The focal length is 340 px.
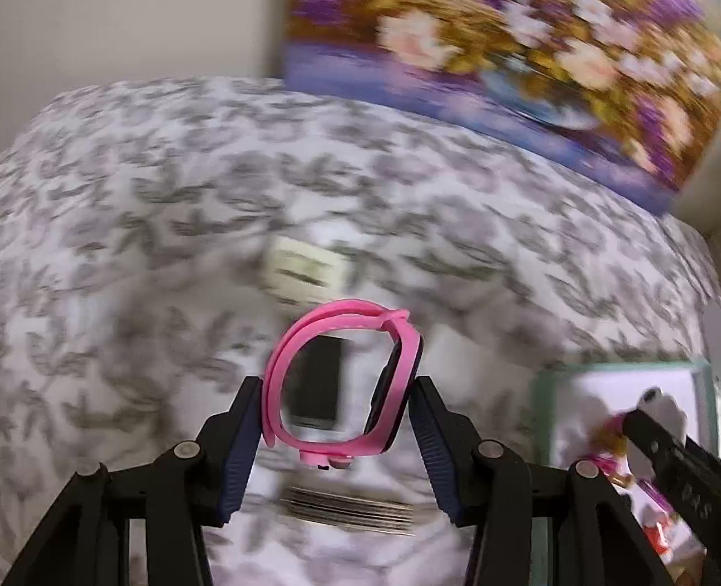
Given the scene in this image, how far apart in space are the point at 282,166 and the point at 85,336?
0.767 ft

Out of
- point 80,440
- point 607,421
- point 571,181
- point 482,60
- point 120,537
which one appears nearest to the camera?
point 120,537

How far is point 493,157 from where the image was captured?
0.350 metres

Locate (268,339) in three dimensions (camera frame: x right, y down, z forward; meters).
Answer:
(-0.063, 0.032, 0.229)

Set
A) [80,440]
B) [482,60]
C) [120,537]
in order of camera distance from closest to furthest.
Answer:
[120,537]
[80,440]
[482,60]

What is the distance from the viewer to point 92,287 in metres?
0.224

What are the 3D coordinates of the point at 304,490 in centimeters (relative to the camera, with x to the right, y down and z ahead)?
(-3.1, 11.6, 17.5)

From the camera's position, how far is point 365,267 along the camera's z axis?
263 millimetres

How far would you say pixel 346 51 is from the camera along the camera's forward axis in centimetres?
32.1

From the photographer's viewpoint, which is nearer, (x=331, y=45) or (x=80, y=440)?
(x=80, y=440)

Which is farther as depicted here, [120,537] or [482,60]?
[482,60]

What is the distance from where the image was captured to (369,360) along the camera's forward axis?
23.1cm

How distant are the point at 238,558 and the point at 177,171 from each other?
338 millimetres

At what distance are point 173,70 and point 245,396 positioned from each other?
52.6 cm

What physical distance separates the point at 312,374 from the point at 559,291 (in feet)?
0.767

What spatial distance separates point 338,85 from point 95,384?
397 millimetres

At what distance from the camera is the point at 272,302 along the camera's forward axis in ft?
0.791

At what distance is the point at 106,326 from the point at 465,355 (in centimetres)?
27.5

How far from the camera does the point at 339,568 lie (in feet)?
0.538

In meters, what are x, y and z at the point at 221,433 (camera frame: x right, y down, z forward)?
(-0.035, 0.037, 0.078)

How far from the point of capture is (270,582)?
153 millimetres

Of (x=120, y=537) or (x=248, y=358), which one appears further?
(x=248, y=358)

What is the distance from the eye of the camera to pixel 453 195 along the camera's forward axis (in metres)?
0.310
